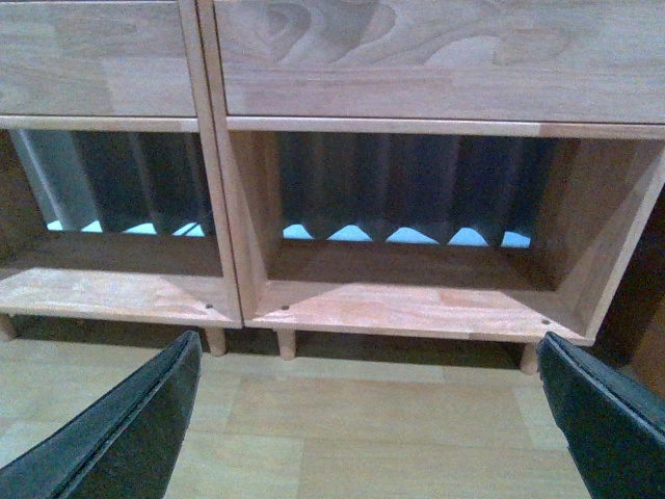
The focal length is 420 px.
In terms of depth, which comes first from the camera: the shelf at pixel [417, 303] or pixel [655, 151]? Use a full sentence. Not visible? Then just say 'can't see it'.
Looking at the shelf at pixel [417, 303] and pixel [655, 151], the camera sits closer to pixel [655, 151].
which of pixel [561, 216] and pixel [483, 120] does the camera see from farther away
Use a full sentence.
Of the two, pixel [561, 216] and pixel [483, 120], the farther is pixel [561, 216].
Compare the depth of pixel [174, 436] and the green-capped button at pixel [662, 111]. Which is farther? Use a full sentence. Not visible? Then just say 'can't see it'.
can't see it
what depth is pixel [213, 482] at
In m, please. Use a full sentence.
The depth at pixel [213, 482] is 0.617 meters.
